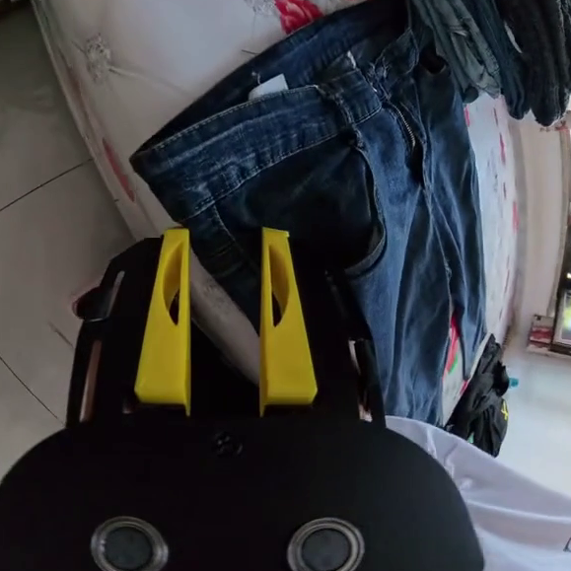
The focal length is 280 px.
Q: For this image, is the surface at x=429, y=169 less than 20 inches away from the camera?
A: Yes.
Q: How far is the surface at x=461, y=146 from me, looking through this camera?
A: 38.1 centimeters.
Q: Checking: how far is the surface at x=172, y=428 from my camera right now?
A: 5.2 centimeters.
